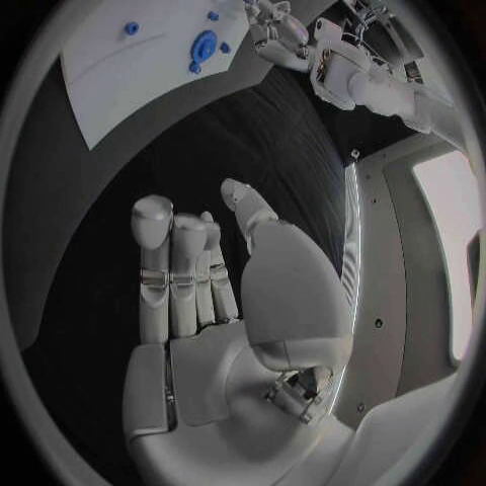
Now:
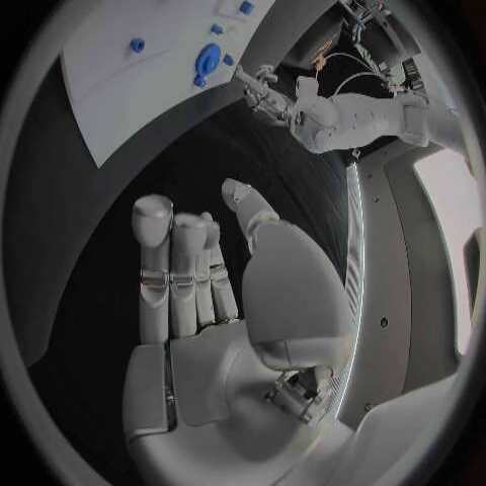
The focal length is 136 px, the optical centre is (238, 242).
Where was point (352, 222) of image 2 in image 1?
[350, 222]
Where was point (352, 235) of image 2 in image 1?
[349, 235]
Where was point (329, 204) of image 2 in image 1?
[326, 202]
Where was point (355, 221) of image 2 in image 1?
[353, 221]
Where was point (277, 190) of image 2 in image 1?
[274, 186]
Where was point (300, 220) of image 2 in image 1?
[298, 218]
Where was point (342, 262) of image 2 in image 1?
[338, 263]
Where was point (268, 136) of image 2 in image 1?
[267, 131]
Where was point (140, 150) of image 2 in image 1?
[133, 134]
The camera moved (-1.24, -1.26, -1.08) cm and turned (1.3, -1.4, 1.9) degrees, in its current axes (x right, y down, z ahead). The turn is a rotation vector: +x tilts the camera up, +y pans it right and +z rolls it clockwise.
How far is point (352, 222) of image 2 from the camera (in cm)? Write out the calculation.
Same point in image 1: (350, 222)
Lens distortion: too large to triangulate
Depth by eye ≈ 144.0 cm
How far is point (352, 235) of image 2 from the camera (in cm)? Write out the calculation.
Same point in image 1: (349, 235)
Lens distortion: too large to triangulate
Depth by eye ≈ 135.5 cm
